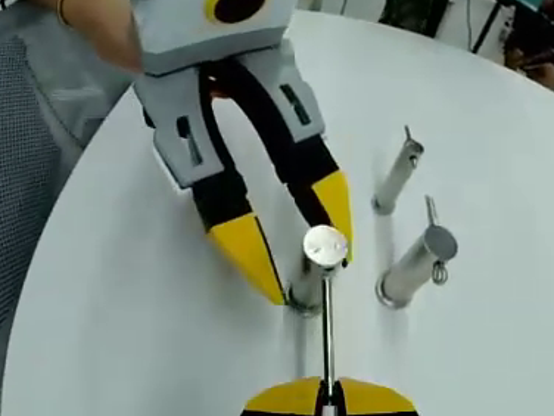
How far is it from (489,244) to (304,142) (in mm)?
180

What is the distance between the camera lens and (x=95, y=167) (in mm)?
237

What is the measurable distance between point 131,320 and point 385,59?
421mm

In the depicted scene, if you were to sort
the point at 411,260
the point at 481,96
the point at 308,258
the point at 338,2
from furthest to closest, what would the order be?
the point at 338,2
the point at 481,96
the point at 411,260
the point at 308,258

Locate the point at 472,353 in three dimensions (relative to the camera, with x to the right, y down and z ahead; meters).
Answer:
(0.127, 0.094, 0.159)

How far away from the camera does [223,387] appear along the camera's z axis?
0.148 meters

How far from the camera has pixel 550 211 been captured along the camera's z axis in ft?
0.792

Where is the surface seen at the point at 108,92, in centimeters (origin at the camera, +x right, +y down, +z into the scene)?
(-19.4, -13.4, 30.0)

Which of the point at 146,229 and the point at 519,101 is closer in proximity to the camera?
the point at 146,229

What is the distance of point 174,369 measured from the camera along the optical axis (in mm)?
151

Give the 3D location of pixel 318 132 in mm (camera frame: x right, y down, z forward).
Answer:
(21, -40, 160)

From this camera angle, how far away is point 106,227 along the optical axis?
7.99 inches

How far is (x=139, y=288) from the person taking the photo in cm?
17.9

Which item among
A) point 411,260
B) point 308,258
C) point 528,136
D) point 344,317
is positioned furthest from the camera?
point 528,136

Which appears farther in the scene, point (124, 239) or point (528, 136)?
point (528, 136)

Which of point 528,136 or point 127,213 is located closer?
point 127,213

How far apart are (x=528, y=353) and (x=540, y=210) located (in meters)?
0.165

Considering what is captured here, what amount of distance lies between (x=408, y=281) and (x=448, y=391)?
0.262 feet

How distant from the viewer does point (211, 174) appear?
5.45 inches

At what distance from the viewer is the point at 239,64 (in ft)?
0.501

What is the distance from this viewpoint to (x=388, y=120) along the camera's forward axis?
0.958 feet

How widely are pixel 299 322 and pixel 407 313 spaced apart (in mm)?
70

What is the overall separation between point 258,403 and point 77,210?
0.686 feet
